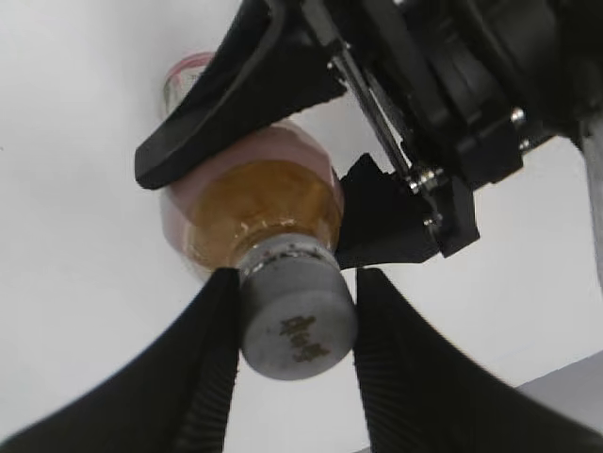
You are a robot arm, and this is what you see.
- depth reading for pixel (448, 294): 17.2 inches
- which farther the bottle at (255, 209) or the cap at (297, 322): The bottle
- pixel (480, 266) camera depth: 17.1 inches
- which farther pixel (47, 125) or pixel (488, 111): Pixel (47, 125)
